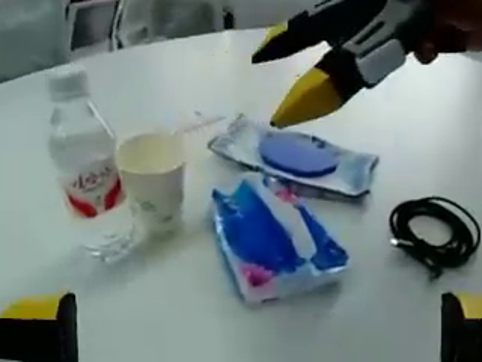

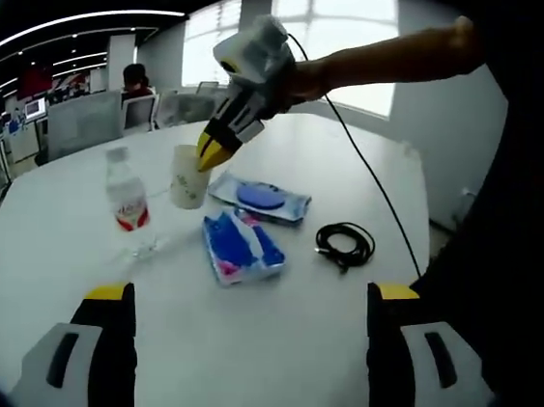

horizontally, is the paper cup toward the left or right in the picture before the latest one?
left
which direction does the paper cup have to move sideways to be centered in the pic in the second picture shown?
right
